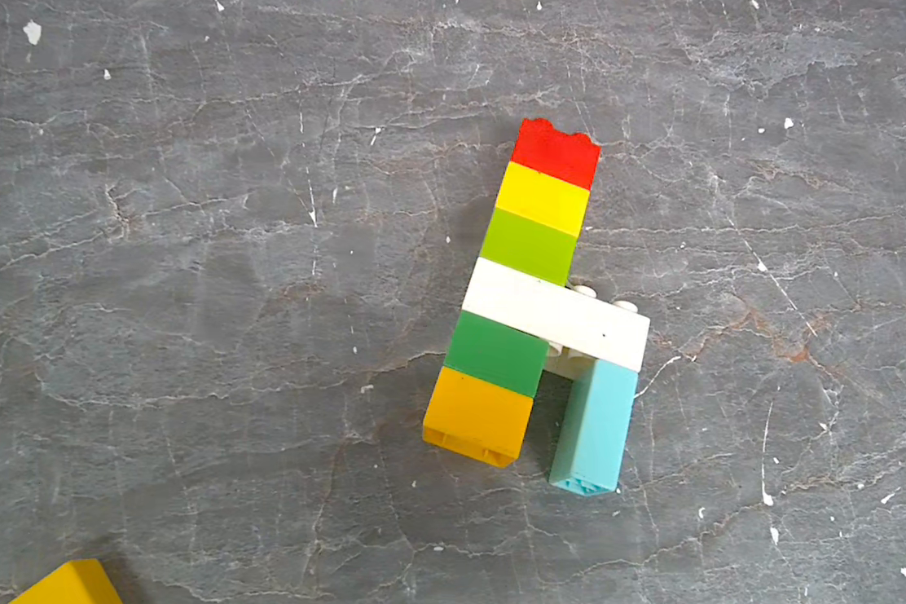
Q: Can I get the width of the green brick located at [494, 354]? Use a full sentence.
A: The green brick located at [494, 354] is roughly 1.9 centimetres across.
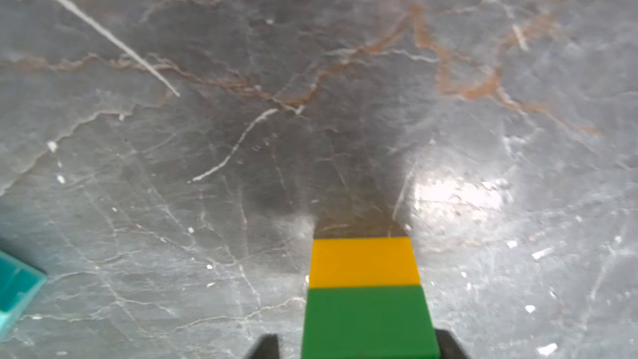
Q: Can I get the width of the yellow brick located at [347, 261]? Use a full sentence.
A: The yellow brick located at [347, 261] is roughly 1.5 centimetres across.
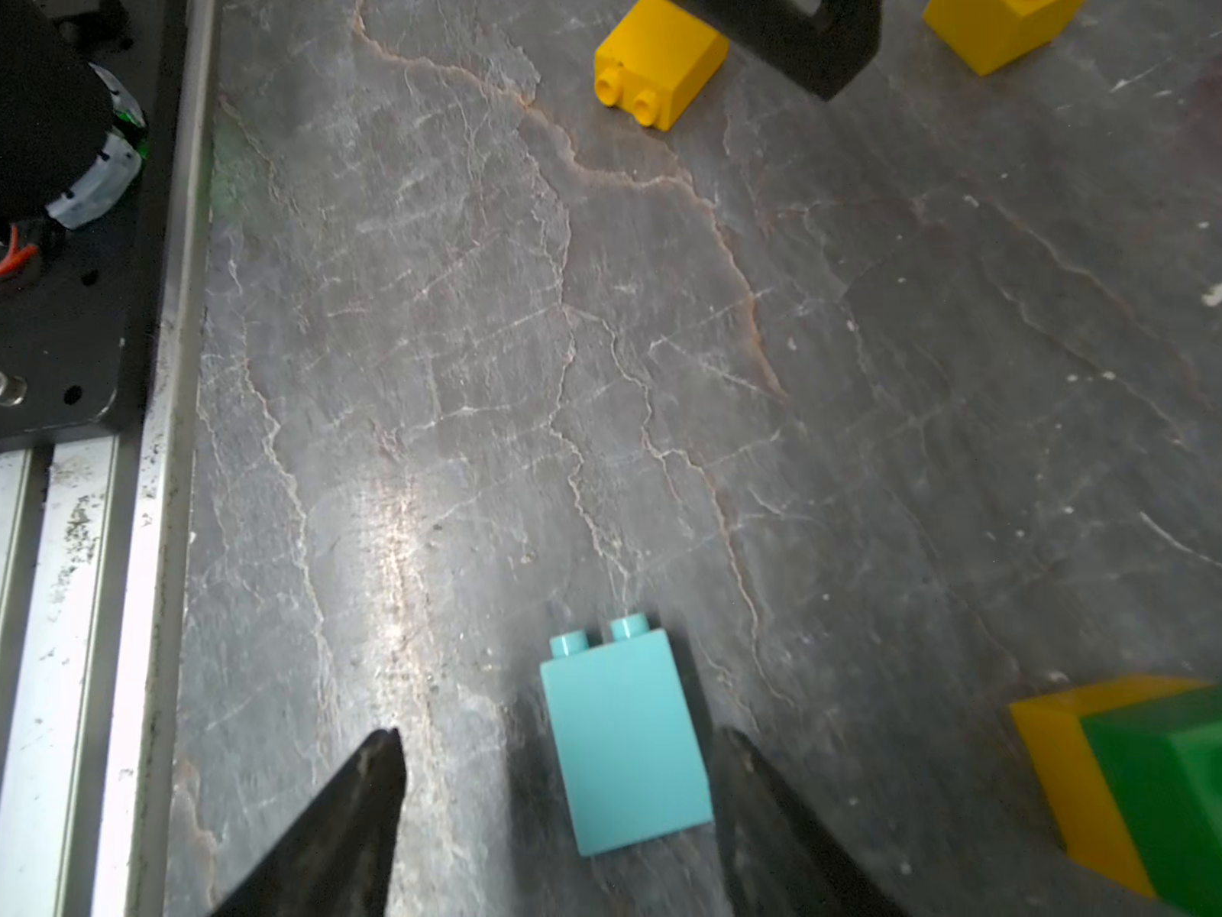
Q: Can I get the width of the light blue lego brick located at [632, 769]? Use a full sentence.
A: The light blue lego brick located at [632, 769] is roughly 3.1 centimetres across.
